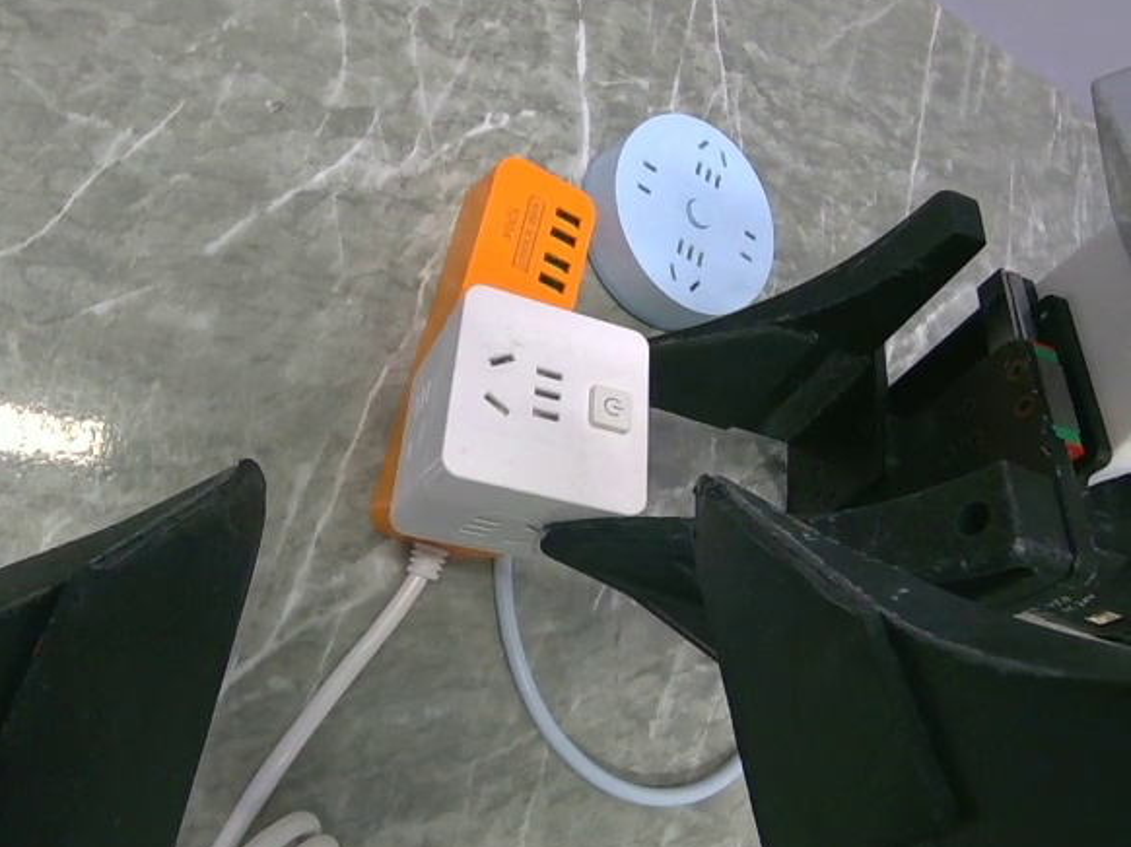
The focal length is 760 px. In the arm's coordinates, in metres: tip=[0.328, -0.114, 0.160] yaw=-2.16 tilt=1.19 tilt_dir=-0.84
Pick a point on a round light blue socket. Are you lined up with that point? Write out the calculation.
Round light blue socket: pixel (685, 216)
Going straight down, the gripper lands at: (282, 528)
Error right in the picture ≈ 0.164 m
Error up in the picture ≈ 0.148 m
Picture right, in the arm's axes = (cos(yaw), sin(yaw)) = (cos(-2.16), sin(-2.16)) = (-0.556, -0.831)
Picture up, in the arm's axes = (-sin(yaw), cos(yaw)) = (0.831, -0.556)
Move = error right · picture right + error up · picture up = 0.164 · (-0.556, -0.831) + 0.148 · (0.831, -0.556) = (0.032, -0.219) m
Target = tip + move = (0.328, -0.114) + (0.032, -0.219) = (0.360, -0.333) m
Length of the move = √(0.032² + (-0.219)²) = 0.221 m
Lined up (within 0.02 m)? 0.221 ≥ 0.02, so no
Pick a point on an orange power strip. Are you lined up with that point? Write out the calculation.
Orange power strip: pixel (523, 228)
Going straight down, the gripper lands at: (282, 528)
Error right in the picture ≈ 0.077 m
Error up in the picture ≈ 0.121 m
Picture right, in the arm's axes = (cos(yaw), sin(yaw)) = (cos(-2.16), sin(-2.16)) = (-0.556, -0.831)
Picture up, in the arm's axes = (-sin(yaw), cos(yaw)) = (0.831, -0.556)
Move = error right · picture right + error up · picture up = 0.077 · (-0.556, -0.831) + 0.121 · (0.831, -0.556) = (0.058, -0.131) m
Target = tip + move = (0.328, -0.114) + (0.058, -0.131) = (0.386, -0.245) m
Length of the move = √(0.058² + (-0.131)²) = 0.143 m
Lined up (within 0.02 m)? 0.143 ≥ 0.02, so no
